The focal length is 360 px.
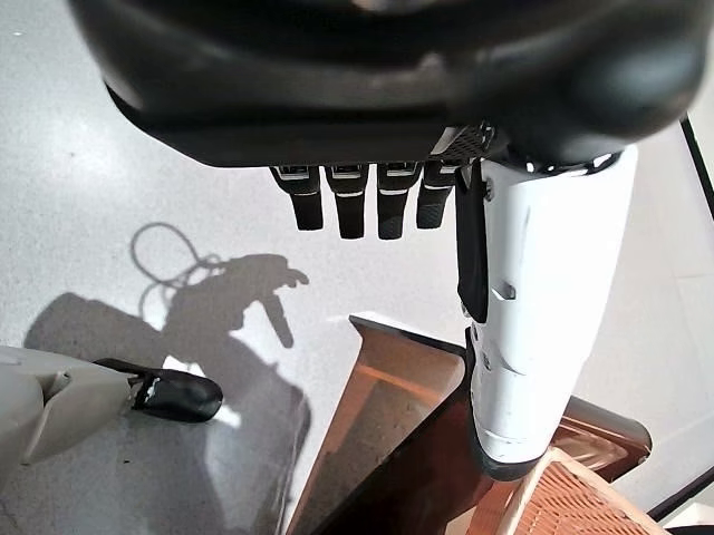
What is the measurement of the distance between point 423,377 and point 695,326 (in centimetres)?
101.2

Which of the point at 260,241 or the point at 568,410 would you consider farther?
the point at 260,241

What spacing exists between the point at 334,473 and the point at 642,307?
0.967m

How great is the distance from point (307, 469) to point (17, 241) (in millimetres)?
522

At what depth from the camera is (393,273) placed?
2.324 feet

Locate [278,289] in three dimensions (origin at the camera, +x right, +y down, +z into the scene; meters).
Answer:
(-0.151, 0.044, 0.609)

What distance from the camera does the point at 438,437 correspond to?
1.065ft

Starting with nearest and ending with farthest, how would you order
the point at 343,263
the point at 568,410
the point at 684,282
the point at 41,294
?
the point at 568,410, the point at 41,294, the point at 343,263, the point at 684,282

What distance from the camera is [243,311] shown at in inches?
22.75

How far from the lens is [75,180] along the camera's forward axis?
1.704 ft

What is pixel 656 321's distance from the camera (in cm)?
103.5

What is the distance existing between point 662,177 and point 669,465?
89.0cm

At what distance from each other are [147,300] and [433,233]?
21.05 inches

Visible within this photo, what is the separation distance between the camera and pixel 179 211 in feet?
1.866

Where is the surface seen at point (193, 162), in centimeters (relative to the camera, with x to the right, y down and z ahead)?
(-28.6, -16.7, 59.3)

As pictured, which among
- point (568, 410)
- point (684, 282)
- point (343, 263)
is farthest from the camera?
point (684, 282)

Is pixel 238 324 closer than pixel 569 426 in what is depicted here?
No

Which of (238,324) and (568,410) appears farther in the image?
(238,324)

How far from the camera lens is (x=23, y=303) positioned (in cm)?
46.7

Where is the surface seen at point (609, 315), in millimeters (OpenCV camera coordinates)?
(644, 140, 958)

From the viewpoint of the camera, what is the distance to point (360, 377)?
0.637 metres

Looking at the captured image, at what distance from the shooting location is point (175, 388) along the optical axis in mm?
497

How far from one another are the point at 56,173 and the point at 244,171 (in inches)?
10.21
